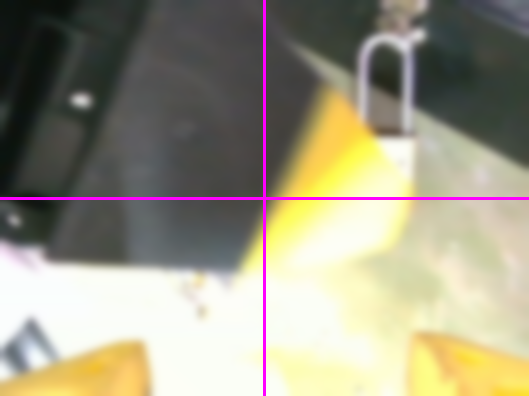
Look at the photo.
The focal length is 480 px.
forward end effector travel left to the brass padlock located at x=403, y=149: 148 millimeters
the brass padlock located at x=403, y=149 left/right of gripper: right
